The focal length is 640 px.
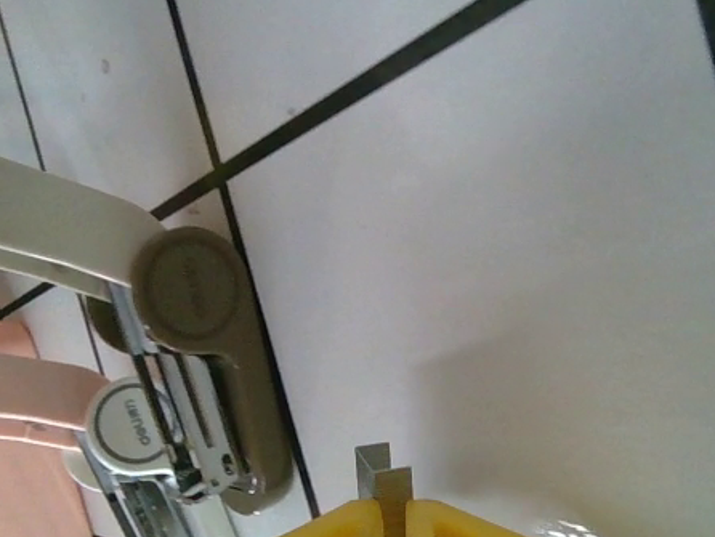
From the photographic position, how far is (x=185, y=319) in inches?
4.93

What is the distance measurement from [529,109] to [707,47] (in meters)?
0.023

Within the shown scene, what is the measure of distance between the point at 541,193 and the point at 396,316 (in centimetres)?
3.5

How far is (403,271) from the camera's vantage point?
0.350 feet

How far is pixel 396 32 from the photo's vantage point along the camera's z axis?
99 millimetres

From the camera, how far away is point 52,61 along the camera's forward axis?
0.193 metres

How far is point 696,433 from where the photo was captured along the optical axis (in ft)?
0.248

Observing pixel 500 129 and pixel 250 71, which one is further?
pixel 250 71

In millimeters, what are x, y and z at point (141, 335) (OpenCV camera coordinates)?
(-45, 14, 133)

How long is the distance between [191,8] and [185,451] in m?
0.094

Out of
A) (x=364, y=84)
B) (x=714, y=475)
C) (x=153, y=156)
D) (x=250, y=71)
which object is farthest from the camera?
(x=153, y=156)

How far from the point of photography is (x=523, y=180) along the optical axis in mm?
88

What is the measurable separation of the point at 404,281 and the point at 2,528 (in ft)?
0.666

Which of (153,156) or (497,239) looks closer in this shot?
(497,239)

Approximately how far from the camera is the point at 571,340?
0.086m

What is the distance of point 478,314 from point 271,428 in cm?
6.0

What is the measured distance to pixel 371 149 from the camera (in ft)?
0.352

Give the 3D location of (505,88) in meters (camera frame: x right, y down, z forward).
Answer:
(0.020, -0.024, 0.087)

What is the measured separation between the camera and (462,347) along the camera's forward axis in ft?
0.329

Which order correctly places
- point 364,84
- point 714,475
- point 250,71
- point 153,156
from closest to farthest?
point 714,475 → point 364,84 → point 250,71 → point 153,156

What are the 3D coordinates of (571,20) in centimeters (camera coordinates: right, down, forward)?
(2.7, -3.1, 7.9)

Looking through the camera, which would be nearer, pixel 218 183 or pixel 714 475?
pixel 714 475

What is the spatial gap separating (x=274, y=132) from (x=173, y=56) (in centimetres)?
3.9
